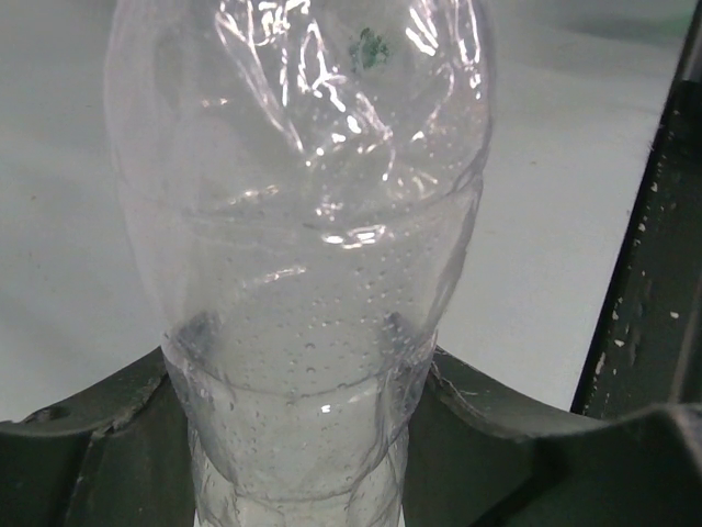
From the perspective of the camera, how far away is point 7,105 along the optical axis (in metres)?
0.446

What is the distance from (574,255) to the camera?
0.330 m

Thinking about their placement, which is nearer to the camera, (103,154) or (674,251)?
(674,251)

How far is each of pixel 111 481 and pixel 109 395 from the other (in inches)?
0.78

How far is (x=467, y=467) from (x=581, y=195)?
31.9 centimetres

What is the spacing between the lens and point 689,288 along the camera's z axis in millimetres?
311

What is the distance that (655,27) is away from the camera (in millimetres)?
398

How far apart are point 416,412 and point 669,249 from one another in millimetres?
294

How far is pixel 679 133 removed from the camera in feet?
1.167

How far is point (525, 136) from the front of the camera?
0.370 metres

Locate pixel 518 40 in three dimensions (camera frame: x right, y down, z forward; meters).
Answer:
(0.140, -0.188, 0.408)

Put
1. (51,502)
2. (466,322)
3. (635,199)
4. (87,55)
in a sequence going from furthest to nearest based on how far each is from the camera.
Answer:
(87,55) → (635,199) → (466,322) → (51,502)

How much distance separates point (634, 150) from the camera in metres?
0.357

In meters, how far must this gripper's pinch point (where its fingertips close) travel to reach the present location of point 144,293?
0.246

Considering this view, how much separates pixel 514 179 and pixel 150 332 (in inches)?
11.44

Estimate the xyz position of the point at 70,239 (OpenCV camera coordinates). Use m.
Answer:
(-0.235, -0.020, 0.375)

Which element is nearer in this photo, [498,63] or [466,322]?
[466,322]

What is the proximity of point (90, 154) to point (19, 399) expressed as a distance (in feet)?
0.710

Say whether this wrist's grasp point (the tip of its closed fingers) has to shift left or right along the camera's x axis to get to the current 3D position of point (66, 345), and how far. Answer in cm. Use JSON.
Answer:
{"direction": "left", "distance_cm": 20.0}

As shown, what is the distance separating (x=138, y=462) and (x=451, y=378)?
5.9cm

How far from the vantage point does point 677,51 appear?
0.387 metres

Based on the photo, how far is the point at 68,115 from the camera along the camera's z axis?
1.412 feet

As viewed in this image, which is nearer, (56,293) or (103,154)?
(56,293)

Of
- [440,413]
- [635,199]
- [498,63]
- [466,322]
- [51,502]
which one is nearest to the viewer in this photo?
[51,502]

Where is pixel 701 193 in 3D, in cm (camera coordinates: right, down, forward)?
(23.4, -4.7, 33.5)

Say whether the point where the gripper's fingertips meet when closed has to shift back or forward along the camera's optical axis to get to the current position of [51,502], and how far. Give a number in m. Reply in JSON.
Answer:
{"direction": "back", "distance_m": 0.095}

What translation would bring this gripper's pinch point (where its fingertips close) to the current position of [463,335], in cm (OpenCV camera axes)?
(8.8, 2.9, 16.7)
